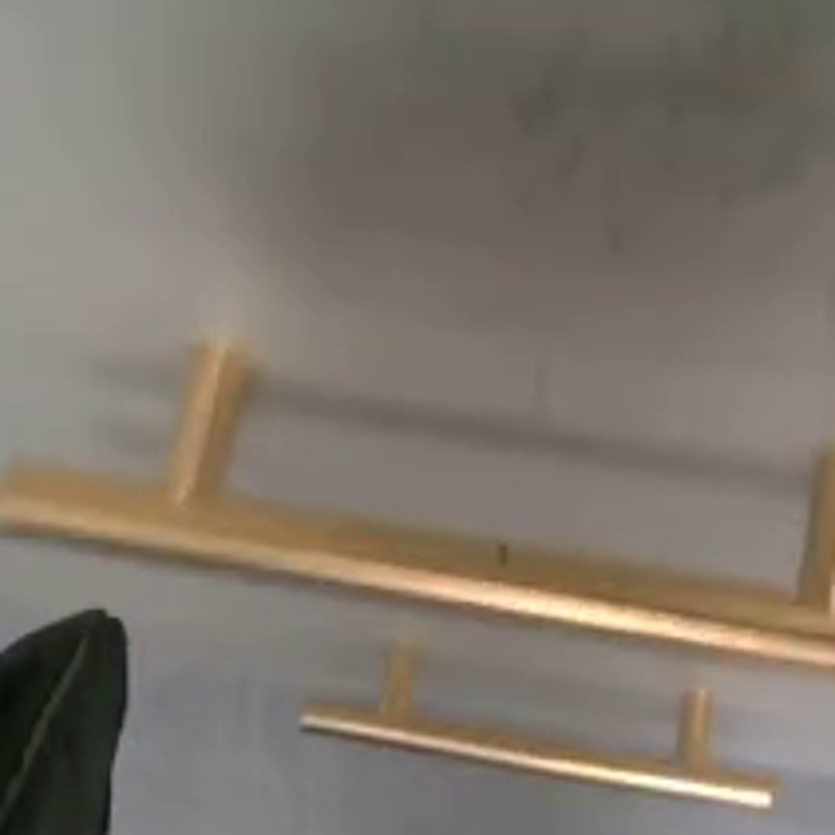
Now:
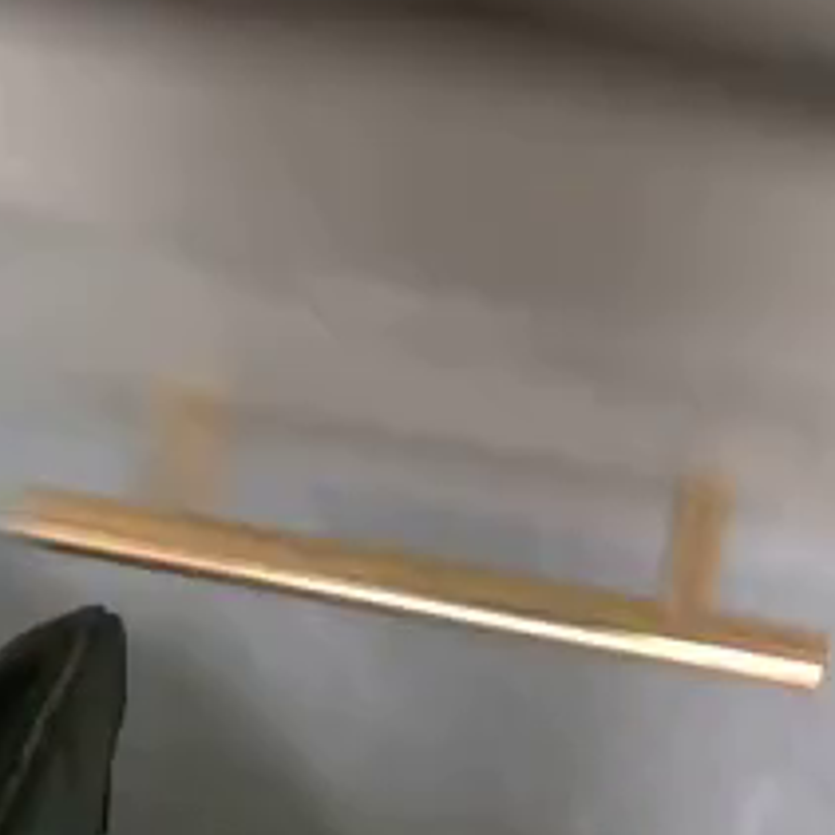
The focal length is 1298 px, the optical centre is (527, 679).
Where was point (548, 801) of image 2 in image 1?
out of view
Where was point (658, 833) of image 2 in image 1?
out of view
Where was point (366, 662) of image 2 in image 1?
out of view
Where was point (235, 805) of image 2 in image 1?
out of view
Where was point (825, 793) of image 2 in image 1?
out of view
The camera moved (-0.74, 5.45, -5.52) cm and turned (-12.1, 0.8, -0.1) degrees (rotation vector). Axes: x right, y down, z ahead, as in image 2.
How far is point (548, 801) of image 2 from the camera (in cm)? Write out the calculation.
In image 1: out of view, so can't triangulate
Depth ~ 69.0 cm
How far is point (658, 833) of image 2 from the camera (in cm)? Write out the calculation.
In image 1: out of view, so can't triangulate
Depth ~ 69.1 cm
